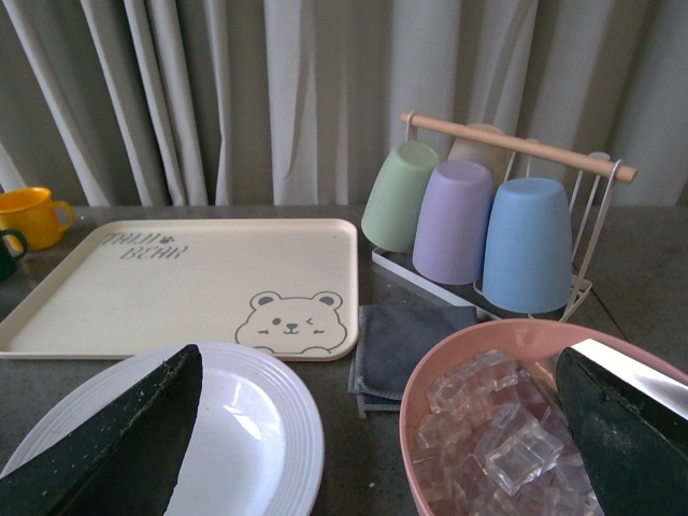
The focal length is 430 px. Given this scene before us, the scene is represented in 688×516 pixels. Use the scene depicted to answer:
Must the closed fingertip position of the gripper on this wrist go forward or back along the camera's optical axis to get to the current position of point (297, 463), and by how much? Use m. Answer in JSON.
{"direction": "forward", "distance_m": 0.195}

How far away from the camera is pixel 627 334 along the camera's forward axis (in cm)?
43.9

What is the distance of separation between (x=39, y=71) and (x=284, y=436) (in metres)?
0.595

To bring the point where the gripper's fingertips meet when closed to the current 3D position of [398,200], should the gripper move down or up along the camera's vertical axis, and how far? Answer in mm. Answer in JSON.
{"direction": "up", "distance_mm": 87}

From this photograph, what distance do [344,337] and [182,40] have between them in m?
0.449

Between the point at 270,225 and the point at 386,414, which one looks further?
the point at 270,225

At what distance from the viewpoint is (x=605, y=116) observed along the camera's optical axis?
630 millimetres

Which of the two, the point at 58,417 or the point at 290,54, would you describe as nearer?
the point at 58,417

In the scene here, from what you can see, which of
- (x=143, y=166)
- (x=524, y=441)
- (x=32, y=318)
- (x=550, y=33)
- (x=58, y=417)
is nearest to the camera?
(x=524, y=441)

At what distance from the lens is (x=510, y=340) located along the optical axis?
1.031ft

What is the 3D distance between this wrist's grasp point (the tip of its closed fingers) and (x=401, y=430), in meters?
0.158

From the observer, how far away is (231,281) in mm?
525

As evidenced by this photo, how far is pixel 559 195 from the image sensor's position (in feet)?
1.136

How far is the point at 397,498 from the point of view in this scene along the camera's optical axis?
30.0 cm

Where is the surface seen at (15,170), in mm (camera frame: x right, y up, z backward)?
(-511, 144, -658)

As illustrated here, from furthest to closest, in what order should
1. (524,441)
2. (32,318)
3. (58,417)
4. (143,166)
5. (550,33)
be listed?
(143,166)
(550,33)
(32,318)
(58,417)
(524,441)

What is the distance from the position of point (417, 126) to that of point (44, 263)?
1.698 ft

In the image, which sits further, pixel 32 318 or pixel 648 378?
pixel 32 318

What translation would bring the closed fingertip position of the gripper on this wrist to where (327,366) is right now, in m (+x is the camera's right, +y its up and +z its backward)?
(-0.024, -0.075, -0.306)

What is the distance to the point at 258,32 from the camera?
1.852ft

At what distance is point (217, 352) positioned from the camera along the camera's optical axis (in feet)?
1.255

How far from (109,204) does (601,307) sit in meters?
0.738

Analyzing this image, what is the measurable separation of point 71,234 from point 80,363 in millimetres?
298

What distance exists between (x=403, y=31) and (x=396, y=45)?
0.022 metres

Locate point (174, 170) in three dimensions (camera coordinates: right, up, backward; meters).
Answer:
(-0.265, 0.145, -0.667)

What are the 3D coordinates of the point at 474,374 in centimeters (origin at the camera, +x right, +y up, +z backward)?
(9.2, -7.9, -30.1)

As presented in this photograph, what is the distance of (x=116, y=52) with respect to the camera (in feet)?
1.852
